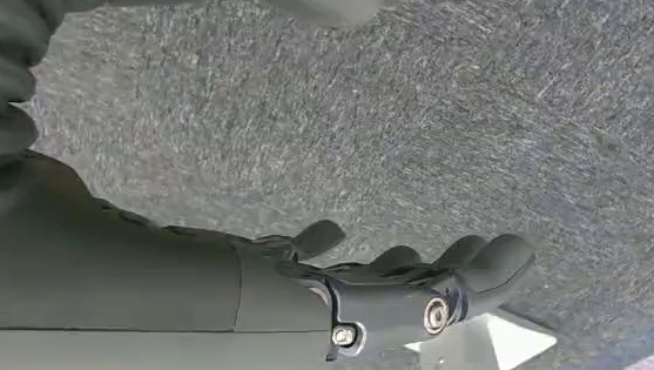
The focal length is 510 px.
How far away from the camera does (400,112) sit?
77.9 centimetres

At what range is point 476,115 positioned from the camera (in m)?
0.751

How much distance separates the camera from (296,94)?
0.803 metres

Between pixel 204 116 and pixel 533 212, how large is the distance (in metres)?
0.583

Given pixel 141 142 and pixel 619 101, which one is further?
pixel 141 142

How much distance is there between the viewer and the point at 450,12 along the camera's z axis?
0.657m

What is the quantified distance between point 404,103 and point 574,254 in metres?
0.436

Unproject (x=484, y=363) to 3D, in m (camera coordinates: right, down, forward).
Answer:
(0.279, 0.315, 0.882)

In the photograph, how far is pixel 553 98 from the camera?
701 millimetres

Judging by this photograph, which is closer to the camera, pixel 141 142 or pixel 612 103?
pixel 612 103

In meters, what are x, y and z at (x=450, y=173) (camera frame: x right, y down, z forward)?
(0.208, -0.020, 0.834)

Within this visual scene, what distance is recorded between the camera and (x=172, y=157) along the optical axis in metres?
0.959

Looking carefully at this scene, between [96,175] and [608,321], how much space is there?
105.8 cm

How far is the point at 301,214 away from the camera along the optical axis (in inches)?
38.58

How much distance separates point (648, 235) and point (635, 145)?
0.203 metres

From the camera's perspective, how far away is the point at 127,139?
3.119 ft

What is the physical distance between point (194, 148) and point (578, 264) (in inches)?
28.76

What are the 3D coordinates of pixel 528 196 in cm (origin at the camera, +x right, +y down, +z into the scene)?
(34.2, 2.0, 82.7)

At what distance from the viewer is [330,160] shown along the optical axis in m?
0.877

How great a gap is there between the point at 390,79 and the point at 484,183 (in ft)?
0.808
